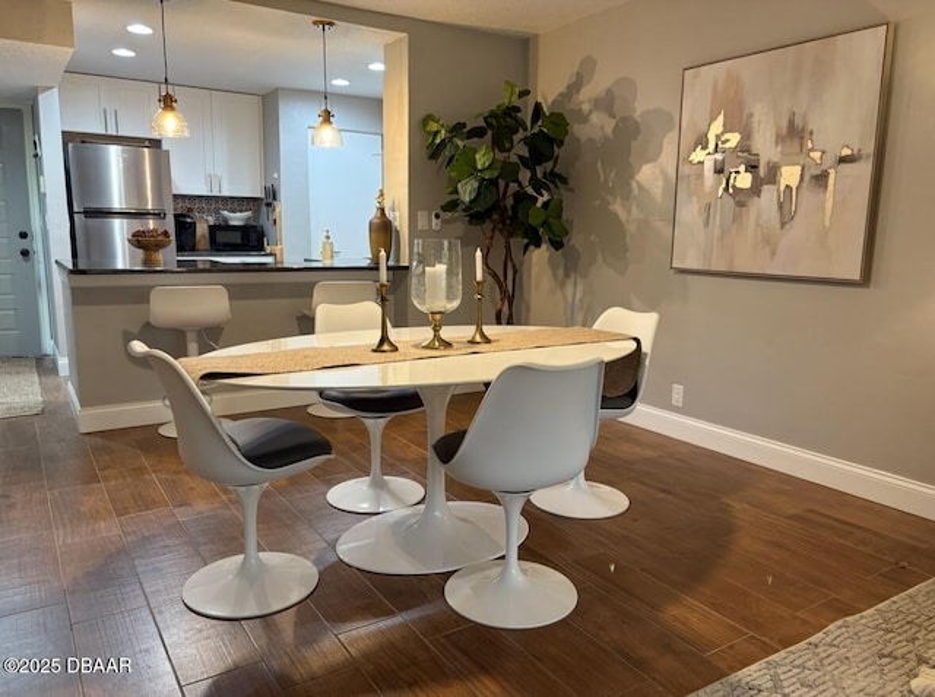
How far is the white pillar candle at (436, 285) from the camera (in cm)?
228.3
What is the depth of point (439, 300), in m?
2.287
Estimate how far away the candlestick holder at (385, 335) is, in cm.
231.6
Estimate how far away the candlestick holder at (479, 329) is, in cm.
256.4
